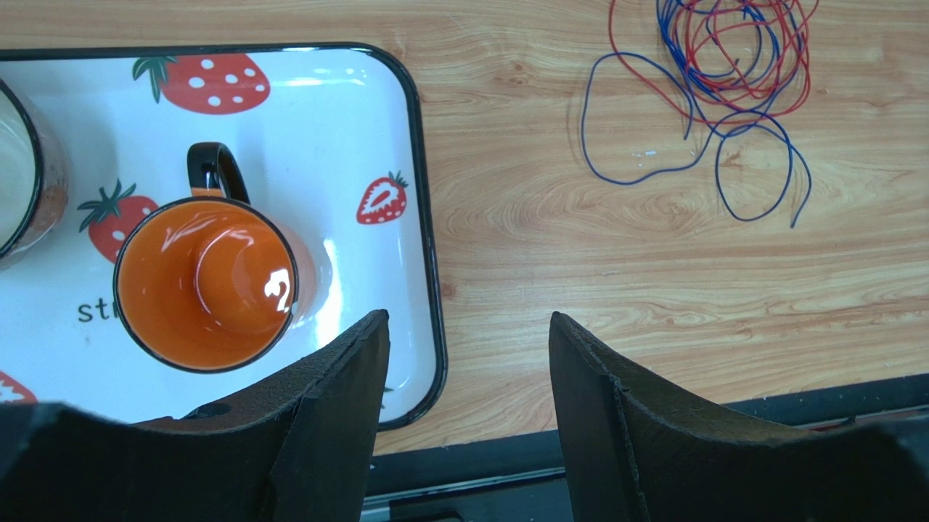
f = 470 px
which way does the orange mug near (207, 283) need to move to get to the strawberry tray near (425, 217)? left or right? right
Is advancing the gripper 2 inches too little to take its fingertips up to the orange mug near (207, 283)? yes
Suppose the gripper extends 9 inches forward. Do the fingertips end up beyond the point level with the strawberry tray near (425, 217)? yes
